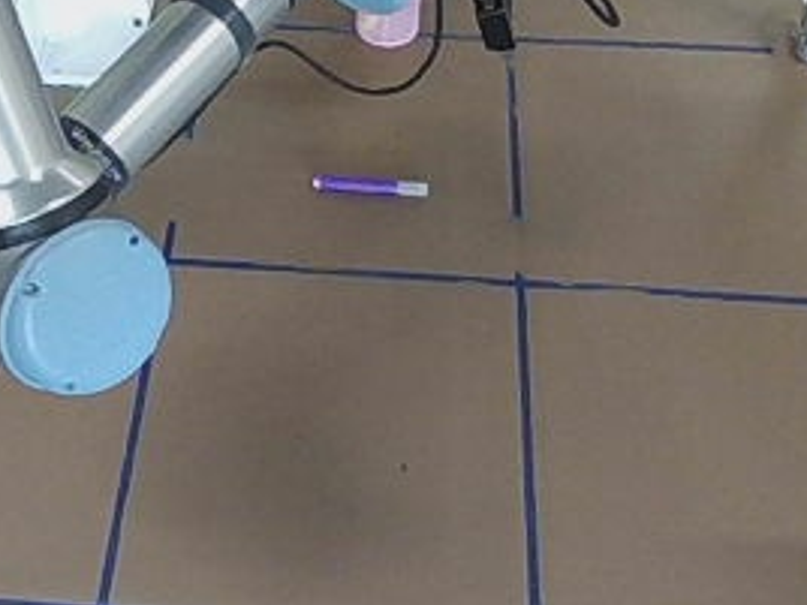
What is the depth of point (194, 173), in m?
1.334
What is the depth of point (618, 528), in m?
1.066
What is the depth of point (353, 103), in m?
1.397
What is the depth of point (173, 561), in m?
1.052
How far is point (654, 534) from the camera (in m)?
1.069
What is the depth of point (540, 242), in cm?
127.2
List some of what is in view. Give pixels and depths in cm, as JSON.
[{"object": "purple highlighter pen", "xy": [344, 185], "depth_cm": 131.2}]
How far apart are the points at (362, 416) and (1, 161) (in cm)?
56.3
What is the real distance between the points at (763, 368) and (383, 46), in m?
0.625
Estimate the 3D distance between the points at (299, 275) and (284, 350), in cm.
10.0
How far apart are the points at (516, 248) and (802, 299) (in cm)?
31.4
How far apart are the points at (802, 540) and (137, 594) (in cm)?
63.4
